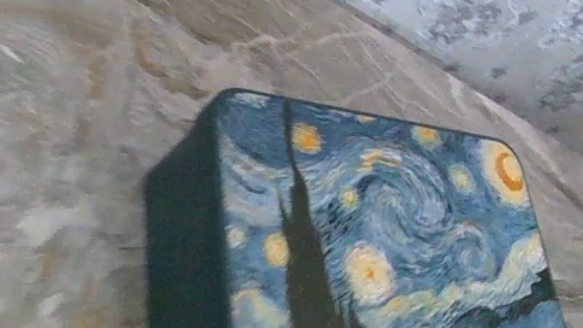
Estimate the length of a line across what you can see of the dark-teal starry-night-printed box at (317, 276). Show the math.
Real size ≈ 18.2 cm
Edges: (149, 282), (548, 270)
Size in the image = √((548 - 149)² + (282 - 270)²) = 399 px
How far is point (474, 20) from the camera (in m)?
0.375
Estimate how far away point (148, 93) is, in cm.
27.7
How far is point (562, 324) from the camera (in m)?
0.249
